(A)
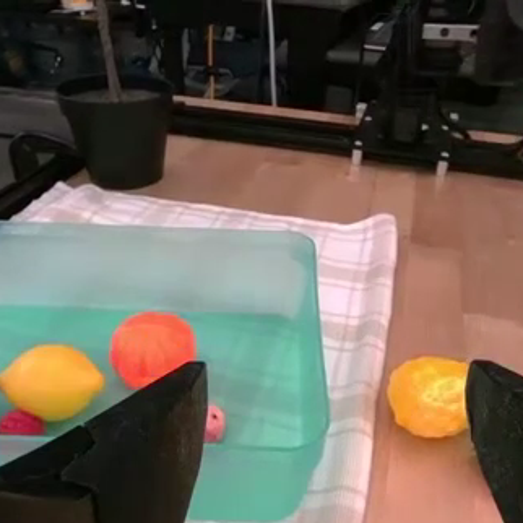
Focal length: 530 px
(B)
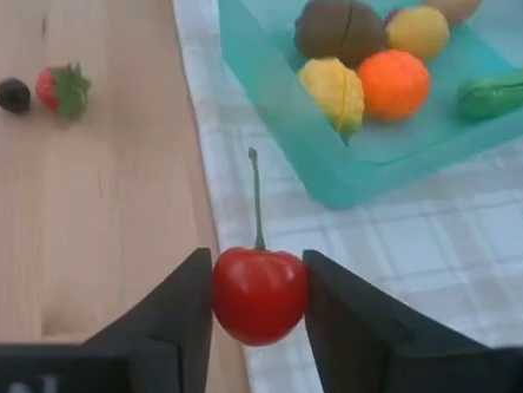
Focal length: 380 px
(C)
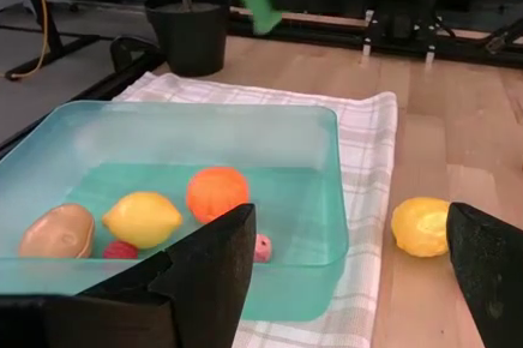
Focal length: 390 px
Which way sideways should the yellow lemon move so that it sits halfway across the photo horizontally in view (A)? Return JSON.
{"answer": "right"}

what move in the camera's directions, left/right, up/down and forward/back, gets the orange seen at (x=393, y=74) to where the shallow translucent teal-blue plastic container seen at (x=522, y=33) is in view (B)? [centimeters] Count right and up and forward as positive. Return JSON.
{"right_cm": 14.0, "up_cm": 5.7, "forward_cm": 6.0}

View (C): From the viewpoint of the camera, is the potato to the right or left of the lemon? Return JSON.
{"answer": "left"}

